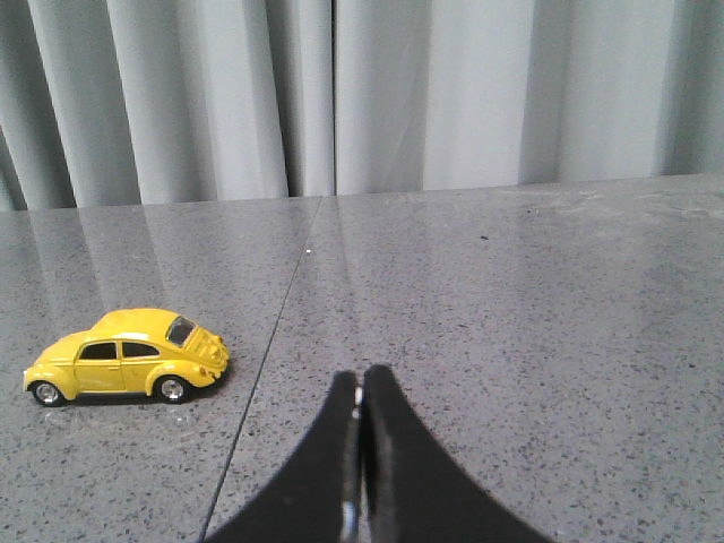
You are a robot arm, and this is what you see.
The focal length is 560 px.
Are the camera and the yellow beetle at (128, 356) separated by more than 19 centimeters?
yes
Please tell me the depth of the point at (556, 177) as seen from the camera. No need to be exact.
about 72 centimeters
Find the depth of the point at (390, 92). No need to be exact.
about 67 centimeters
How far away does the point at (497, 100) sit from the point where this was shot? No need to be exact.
about 67 centimeters
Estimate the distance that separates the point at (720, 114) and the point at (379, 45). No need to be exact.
about 41 centimeters
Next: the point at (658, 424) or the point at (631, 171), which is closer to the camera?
the point at (658, 424)
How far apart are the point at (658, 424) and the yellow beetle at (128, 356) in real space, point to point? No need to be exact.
about 26 centimeters
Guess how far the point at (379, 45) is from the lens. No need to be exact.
about 65 centimeters
